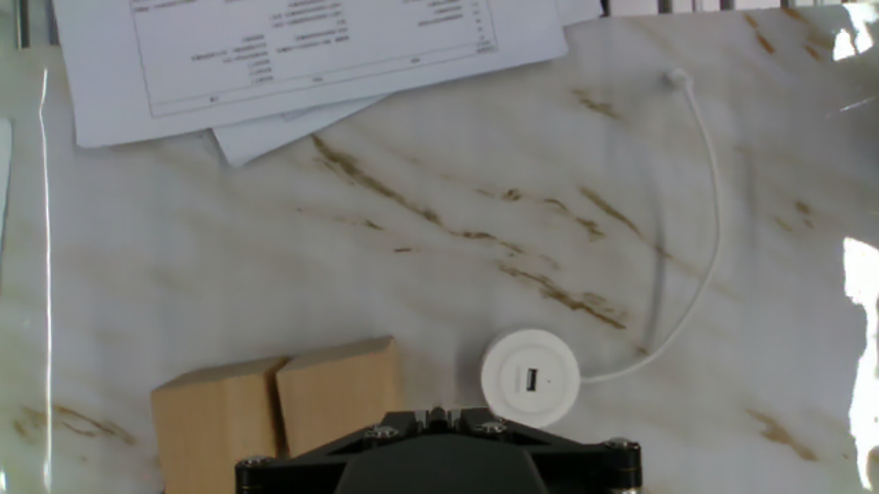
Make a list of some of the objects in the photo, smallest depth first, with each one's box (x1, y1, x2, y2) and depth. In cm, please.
- wooden block: [151, 358, 287, 494]; 32.4 cm
- wooden block: [277, 338, 404, 457]; 32.8 cm
- white paper sheet: [55, 0, 567, 147]; 38.1 cm
- white paper sheet: [213, 0, 602, 167]; 38.2 cm

